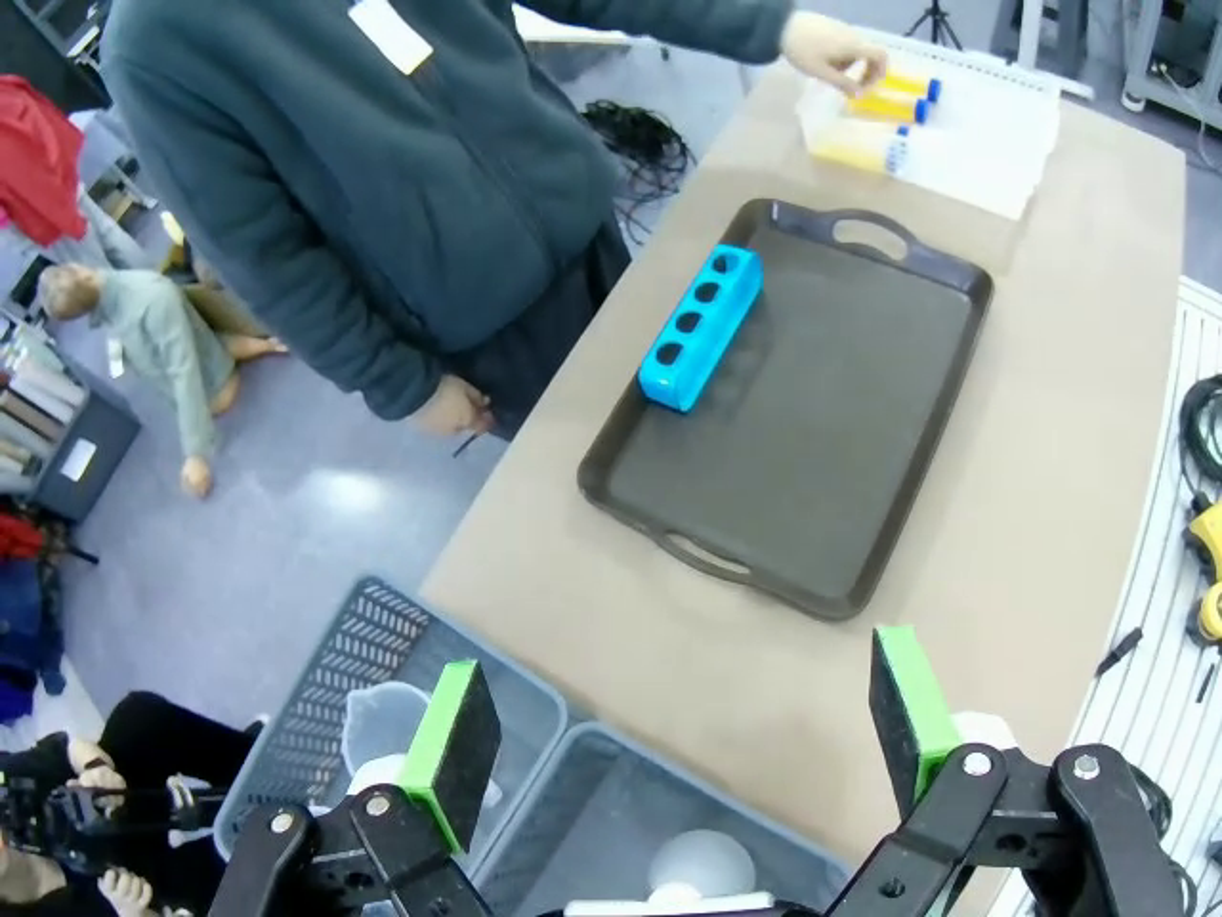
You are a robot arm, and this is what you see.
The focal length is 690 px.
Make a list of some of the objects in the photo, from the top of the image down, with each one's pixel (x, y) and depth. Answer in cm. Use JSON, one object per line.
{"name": "yellow tube with blue cap", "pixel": [928, 88], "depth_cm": 72.5}
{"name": "yellow tube with blue cap", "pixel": [877, 106], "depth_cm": 75.1}
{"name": "black cable bundle", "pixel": [655, 157], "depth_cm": 202.9}
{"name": "blue tube rack", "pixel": [699, 331], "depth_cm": 62.9}
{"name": "black cable bundle", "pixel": [1198, 415], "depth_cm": 61.9}
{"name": "dark brown tray", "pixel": [795, 476], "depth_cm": 61.2}
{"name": "gray plastic basket", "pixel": [379, 635], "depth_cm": 59.1}
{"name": "gray plastic basket", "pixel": [592, 826], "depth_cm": 53.3}
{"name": "white plastic container", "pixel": [695, 864], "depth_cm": 44.9}

